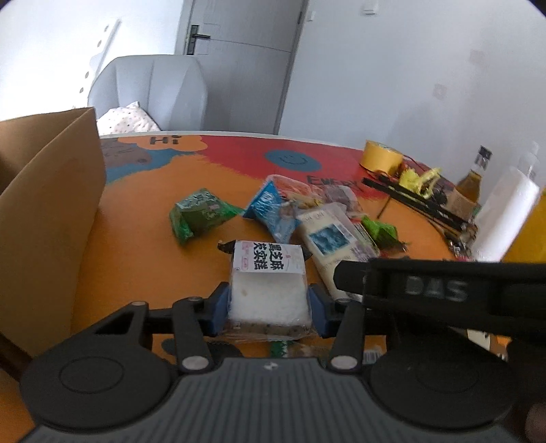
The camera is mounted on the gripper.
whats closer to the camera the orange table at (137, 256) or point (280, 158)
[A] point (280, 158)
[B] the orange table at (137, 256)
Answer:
[B]
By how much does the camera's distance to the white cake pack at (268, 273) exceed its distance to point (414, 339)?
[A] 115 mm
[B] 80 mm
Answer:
[B]
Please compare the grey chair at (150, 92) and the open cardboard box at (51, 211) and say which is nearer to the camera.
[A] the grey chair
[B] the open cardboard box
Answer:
[B]
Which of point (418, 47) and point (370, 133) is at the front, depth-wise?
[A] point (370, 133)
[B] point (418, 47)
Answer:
[B]
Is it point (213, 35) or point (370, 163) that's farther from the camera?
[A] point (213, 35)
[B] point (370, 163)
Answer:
[A]
